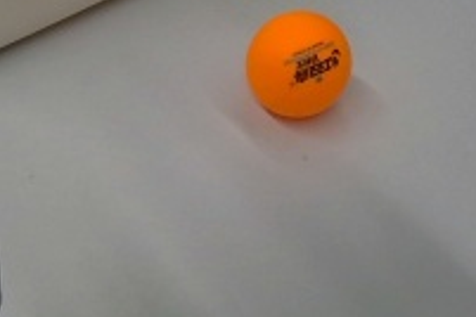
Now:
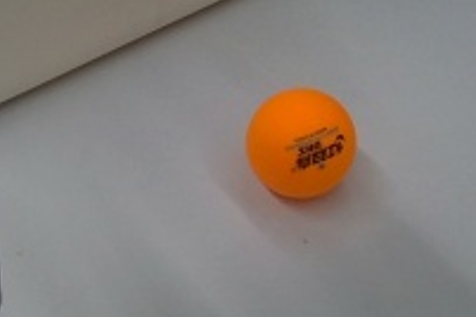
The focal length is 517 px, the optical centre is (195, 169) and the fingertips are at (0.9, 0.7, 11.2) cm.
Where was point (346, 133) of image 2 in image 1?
[342, 49]
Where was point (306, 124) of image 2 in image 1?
[304, 39]
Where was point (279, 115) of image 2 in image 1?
[277, 34]
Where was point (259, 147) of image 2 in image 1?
[258, 67]
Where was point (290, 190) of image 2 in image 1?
[287, 109]
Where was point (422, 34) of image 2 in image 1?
out of view
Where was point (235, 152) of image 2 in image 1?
[234, 79]
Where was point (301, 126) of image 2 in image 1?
[299, 42]
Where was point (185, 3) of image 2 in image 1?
out of view
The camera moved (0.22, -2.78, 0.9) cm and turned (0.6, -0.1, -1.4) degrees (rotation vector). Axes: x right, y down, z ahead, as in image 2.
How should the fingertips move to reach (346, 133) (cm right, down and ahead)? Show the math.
Match in image 1: (342, 49)
Lens distortion: small
With the camera's turn undone = (342, 49) rotated by (-0.6, 0.1, 1.4) degrees = (345, 58)
Shift in y = 58 - 133 = -75 px
Pixels from centre = 58 - 169 = -111 px
Depth = (focal length * move down - pixels from centre * move ahead) / shift = (517 * (-2.78) - (-111) * 0.9) / (-75) = (-1437.26 - (-99.9)) / (-75) = -1337.36 / (-75) = 17.8 cm
Right of the camera = (x - centre x) * depth / focal length = (346 - 195) * 17.8 / 517 = 5.2 cm
Down from the camera = (y - centre y) * depth / focal length = (133 - 169) * 17.8 / 517 = -1.2 cm
From the fingertips = (right, down, depth) - fingertips = (5.2, -1.2, 17.8) - (0.9, 0.7, 11.2) = (4.3, -1.9, 6.6) cm
If I closed now, would that point be between the fingertips? no
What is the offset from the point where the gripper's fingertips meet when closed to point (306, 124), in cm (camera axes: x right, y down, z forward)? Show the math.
Match in image 1: (304, 39)
Lens distortion: small
With the camera's turn undone = (304, 39) rotated by (-0.6, 0.1, 1.4) degrees = (308, 47)
Shift in y = 47 - 124 = -77 px
Pixels from centre = 47 - 169 = -122 px
Depth = (focal length * move down - pixels from centre * move ahead) / shift = (517 * (-2.78) - (-122) * 0.9) / (-77) = (-1437.26 - (-109.8)) / (-77) = -1327.46 / (-77) = 17.2 cm
Right of the camera = (x - centre x) * depth / focal length = (306 - 195) * 17.2 / 517 = 3.7 cm
Down from the camera = (y - centre y) * depth / focal length = (124 - 169) * 17.2 / 517 = -1.5 cm
From the fingertips = (right, down, depth) - fingertips = (3.7, -1.5, 17.2) - (0.9, 0.7, 11.2) = (2.8, -2.2, 6.0) cm
If I closed now, would that point be between the fingertips? no
